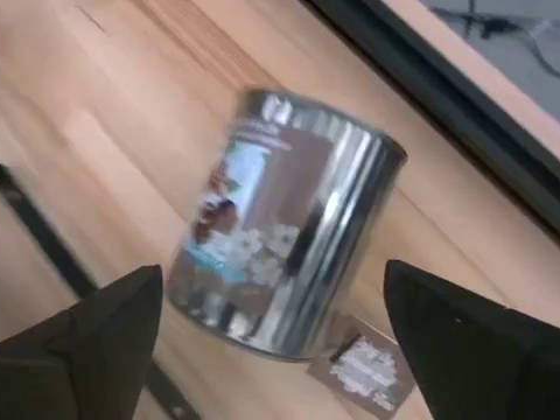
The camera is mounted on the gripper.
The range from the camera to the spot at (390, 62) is 19 cm.
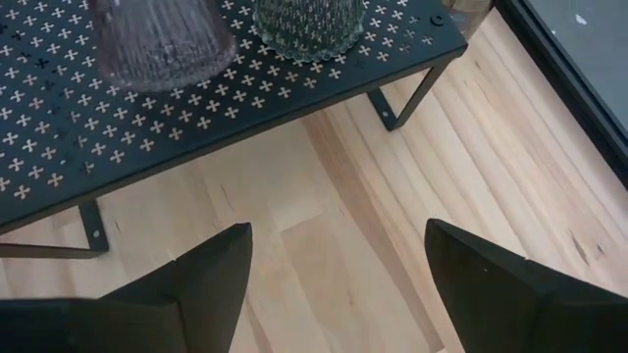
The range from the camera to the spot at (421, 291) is 29 cm.
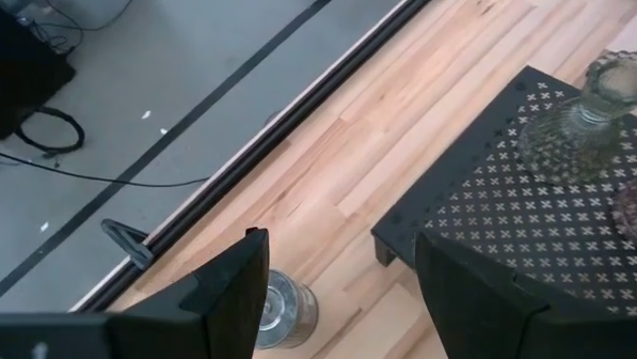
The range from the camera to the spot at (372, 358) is 37 cm.
